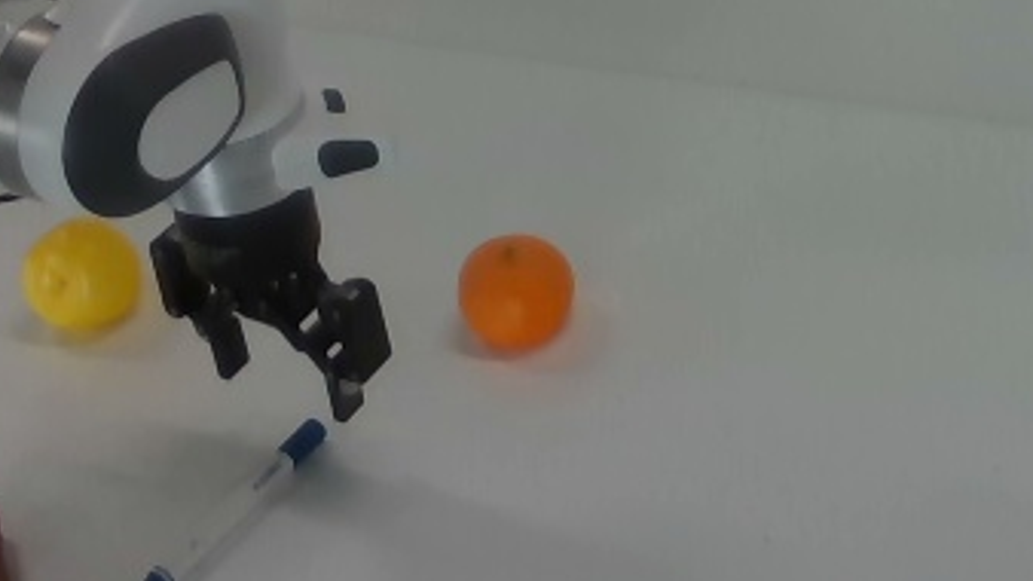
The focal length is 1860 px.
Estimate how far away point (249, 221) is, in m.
0.999
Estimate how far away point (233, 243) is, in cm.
100.5
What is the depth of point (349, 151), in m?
0.999
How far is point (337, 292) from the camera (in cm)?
104.1
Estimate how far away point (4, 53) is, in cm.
85.8
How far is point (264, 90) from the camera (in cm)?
96.0
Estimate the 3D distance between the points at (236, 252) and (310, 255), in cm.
4.7
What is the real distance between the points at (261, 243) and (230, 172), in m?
0.056
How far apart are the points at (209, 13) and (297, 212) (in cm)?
15.6
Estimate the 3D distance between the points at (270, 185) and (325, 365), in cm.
13.5
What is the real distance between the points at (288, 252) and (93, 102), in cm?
20.1
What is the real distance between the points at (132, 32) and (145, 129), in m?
0.047
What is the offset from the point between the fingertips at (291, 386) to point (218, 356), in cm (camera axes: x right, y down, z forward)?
-4.3, -1.9, -0.4
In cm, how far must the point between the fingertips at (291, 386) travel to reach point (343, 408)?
4.8
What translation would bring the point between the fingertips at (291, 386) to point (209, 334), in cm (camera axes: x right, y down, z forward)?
-4.6, -3.3, -1.3
